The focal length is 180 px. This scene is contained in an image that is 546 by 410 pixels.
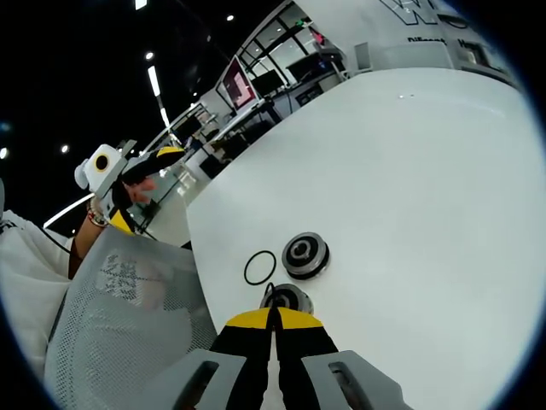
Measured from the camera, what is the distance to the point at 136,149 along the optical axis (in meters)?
4.002

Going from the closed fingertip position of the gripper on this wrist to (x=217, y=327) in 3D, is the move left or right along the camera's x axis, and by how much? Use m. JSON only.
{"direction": "left", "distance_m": 0.068}

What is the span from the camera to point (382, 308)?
100 millimetres

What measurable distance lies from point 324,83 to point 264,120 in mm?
991

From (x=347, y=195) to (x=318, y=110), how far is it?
457mm

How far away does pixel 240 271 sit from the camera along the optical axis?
211 mm

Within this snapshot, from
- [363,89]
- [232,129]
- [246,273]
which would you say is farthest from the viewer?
[232,129]

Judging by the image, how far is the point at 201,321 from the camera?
0.207 m

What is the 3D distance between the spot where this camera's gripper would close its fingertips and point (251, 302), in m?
0.057

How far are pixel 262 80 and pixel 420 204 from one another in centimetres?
285.4

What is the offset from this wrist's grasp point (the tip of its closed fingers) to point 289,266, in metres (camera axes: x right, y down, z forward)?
(0.009, -0.022, 0.027)

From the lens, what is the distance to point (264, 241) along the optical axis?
0.732 ft

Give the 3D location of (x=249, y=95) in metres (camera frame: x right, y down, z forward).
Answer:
(-0.104, -0.524, 0.622)

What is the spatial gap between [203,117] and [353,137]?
211.90 inches

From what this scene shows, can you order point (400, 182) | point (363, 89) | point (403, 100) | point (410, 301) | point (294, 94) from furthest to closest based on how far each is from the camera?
point (294, 94)
point (363, 89)
point (403, 100)
point (400, 182)
point (410, 301)

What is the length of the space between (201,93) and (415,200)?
6.044 m

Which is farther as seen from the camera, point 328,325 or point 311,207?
point 311,207

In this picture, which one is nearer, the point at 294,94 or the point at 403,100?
the point at 403,100

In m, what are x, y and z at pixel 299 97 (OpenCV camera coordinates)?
(0.287, -1.430, 1.748)

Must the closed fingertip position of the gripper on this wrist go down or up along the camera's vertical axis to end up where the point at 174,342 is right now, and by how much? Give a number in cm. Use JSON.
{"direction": "down", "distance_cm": 8.6}

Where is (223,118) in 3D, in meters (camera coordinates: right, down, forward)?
(-1.559, -3.094, 4.708)

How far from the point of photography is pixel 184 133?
3.028 m

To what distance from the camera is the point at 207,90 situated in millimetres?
4212

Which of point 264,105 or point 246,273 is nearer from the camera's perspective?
point 246,273

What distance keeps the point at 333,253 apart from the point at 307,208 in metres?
0.076

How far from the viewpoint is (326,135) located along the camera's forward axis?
333 millimetres

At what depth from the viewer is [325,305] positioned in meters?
0.129
